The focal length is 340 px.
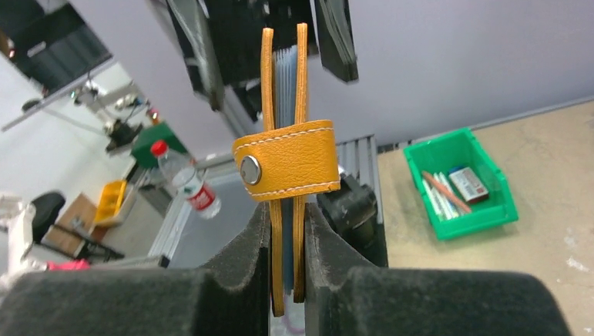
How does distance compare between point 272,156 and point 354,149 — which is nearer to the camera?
point 272,156

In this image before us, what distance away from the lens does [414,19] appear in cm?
63.3

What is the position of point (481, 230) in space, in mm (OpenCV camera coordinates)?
(296, 101, 538)

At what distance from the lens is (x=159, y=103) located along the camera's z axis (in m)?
0.988

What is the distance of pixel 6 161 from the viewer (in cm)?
226.7

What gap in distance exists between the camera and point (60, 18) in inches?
37.31

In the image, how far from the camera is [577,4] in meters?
0.586

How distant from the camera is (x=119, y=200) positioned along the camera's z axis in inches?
110.86

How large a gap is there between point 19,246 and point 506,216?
3.388ft

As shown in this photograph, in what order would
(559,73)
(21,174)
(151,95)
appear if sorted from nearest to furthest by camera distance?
(559,73) → (151,95) → (21,174)

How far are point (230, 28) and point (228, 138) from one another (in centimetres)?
80.2

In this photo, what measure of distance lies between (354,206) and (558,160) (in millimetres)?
371

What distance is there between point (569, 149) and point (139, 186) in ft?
4.191

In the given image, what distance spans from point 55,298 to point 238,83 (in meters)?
0.229

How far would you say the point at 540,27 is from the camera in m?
0.616

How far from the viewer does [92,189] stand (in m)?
2.821

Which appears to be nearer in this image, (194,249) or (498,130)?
(498,130)

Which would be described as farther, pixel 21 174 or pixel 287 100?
pixel 21 174

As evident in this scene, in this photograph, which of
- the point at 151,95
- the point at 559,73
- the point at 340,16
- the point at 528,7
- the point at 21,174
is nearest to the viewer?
the point at 340,16

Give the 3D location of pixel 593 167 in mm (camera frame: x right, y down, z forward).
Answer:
(476, -1, 538)

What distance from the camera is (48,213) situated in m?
1.983

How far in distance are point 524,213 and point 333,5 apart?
510 mm

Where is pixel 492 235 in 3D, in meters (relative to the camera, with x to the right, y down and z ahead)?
(0.308, 0.106, 0.525)
